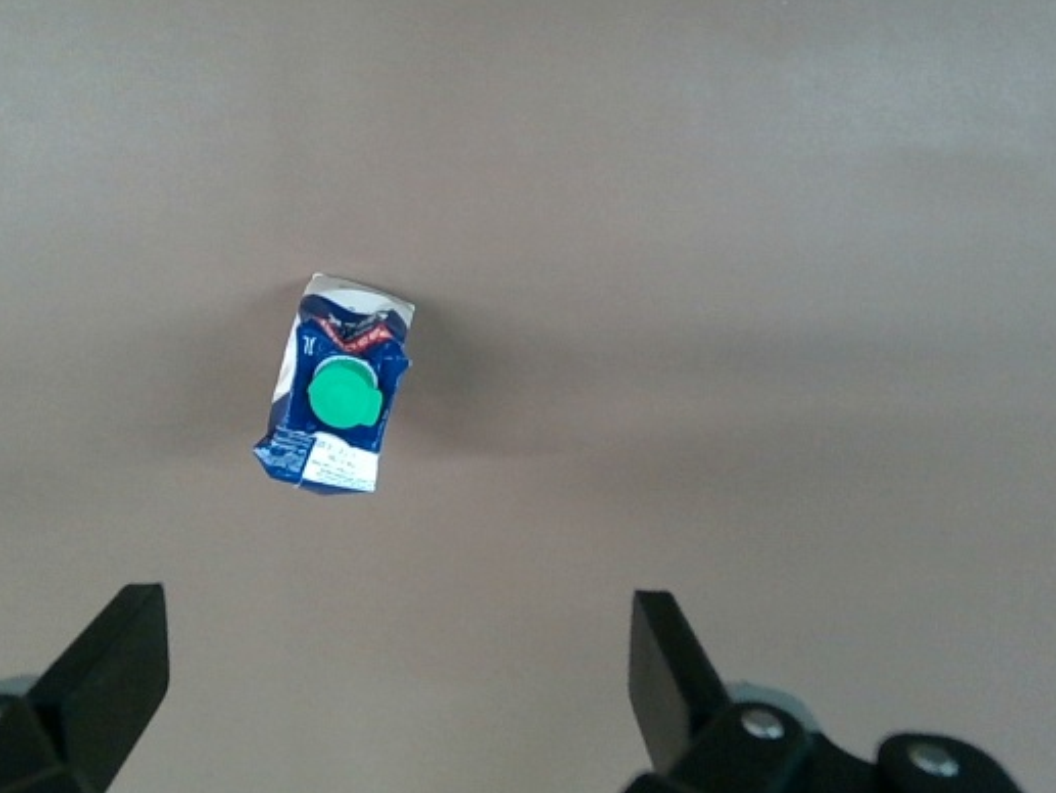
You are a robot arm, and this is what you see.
Prompt: Does the green cap seen at (x=342, y=391) have a width larger than 70mm? (yes/no)
Response: No.

Prompt: what is distance of the green cap seen at (x=342, y=391) to the camera
Use a full sentence.
Response: Looking through the camera, the green cap seen at (x=342, y=391) is about 372mm away.

